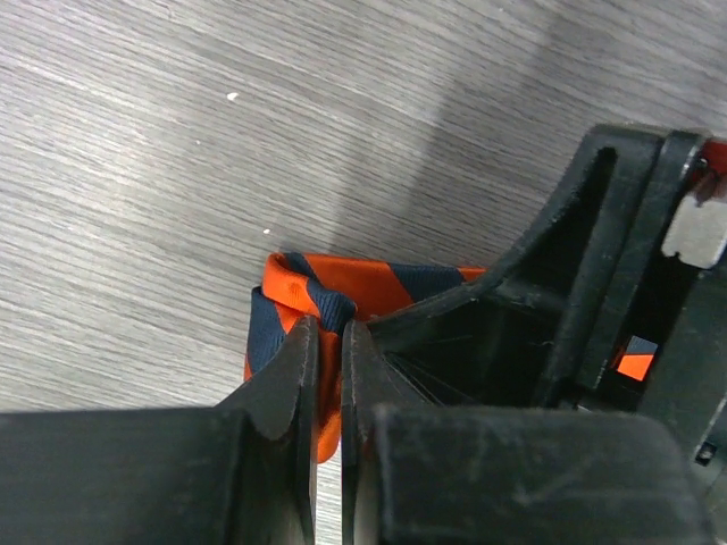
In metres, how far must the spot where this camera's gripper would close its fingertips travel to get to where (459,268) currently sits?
0.06

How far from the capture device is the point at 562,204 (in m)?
0.10

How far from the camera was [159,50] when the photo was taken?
14.9 centimetres

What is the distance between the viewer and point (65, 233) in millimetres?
163

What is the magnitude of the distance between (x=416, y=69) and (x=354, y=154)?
0.108ft

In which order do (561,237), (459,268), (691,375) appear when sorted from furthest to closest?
(459,268), (561,237), (691,375)

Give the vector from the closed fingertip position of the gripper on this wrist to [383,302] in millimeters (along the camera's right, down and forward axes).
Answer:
(18, -8, 21)

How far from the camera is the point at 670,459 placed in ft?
0.11

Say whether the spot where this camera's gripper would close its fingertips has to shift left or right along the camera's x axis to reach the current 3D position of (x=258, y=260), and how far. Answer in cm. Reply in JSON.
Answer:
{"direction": "left", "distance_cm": 2.7}

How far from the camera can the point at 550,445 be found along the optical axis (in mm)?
33

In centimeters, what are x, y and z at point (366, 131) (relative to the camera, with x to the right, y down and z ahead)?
(0.1, -4.7, 16.3)

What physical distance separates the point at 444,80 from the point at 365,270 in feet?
0.22

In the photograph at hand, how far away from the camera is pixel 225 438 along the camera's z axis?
38 millimetres

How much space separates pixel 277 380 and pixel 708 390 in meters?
0.07

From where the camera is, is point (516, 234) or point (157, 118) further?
point (516, 234)

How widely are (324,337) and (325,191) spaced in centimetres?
5.3

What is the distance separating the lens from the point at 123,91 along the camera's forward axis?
15.1 centimetres

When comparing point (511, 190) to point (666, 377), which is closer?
point (666, 377)

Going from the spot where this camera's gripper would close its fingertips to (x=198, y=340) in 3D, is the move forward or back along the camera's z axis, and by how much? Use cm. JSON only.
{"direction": "forward", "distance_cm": 3.2}

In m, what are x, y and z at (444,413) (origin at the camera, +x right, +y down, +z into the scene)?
(0.006, 0.010, 0.036)

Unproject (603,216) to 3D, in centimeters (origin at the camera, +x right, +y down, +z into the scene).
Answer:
(4.2, -1.0, 8.8)

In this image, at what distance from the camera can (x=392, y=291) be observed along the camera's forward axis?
171 millimetres

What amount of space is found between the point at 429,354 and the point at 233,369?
8.7cm

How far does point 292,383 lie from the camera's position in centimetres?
9.6

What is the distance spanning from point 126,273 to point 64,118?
0.178 feet

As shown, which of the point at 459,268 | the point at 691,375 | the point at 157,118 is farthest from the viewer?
the point at 459,268
